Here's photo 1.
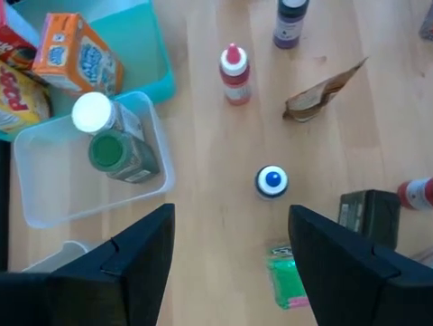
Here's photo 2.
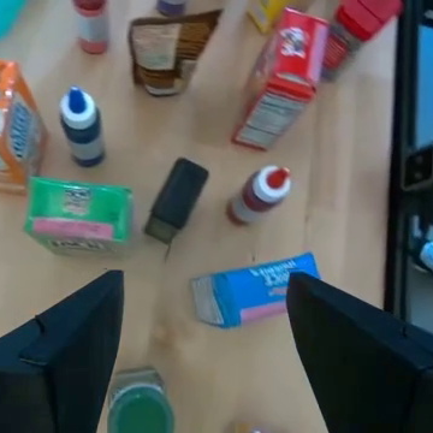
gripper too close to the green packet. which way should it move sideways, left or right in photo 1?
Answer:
Left
